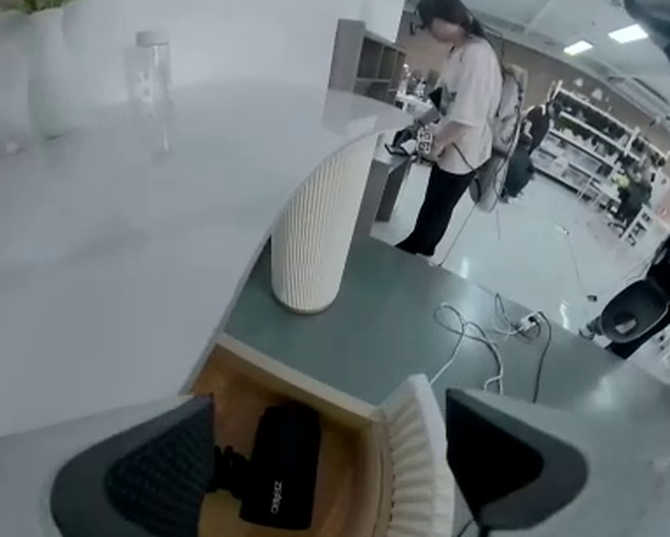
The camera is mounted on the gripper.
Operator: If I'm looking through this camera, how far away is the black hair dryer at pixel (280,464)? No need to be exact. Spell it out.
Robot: Twenty-one centimetres
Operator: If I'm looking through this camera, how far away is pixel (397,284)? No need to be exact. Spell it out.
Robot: One hundred twenty-six centimetres
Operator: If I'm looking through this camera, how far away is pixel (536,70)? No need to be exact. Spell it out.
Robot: Three hundred seventy centimetres
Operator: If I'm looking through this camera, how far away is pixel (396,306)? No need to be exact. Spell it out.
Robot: One hundred fifteen centimetres
